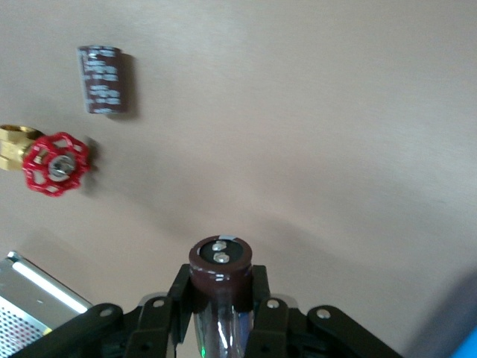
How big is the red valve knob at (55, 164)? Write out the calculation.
Actual size ~ 4.7 cm
Opposite edges: (40, 191), (72, 137)
Size in pixels = sqrt((72 - 40)**2 + (191 - 137)**2) = 63 px
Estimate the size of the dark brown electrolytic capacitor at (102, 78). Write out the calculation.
Actual size ~ 4.6 cm
Opposite edges: (99, 45), (106, 113)
Size in pixels = sqrt((106 - 99)**2 + (113 - 45)**2) = 68 px
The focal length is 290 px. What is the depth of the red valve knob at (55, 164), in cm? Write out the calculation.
Distance from the camera = focal length * actual size / size in pixels = 290 * 4.7 / 63 = 21.6 cm
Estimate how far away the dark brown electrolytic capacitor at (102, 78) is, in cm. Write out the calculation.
Distance from the camera = focal length * actual size / size in pixels = 290 * 4.6 / 68 = 19.6 cm
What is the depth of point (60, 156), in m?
0.219
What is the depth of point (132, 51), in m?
0.222
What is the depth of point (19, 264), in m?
0.283
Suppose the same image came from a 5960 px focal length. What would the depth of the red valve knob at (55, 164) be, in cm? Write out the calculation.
Distance from the camera = focal length * actual size / size in pixels = 5960 * 4.7 / 63 = 444.6 cm
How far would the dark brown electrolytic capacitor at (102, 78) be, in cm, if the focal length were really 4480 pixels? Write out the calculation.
Distance from the camera = focal length * actual size / size in pixels = 4480 * 4.6 / 68 = 303.1 cm
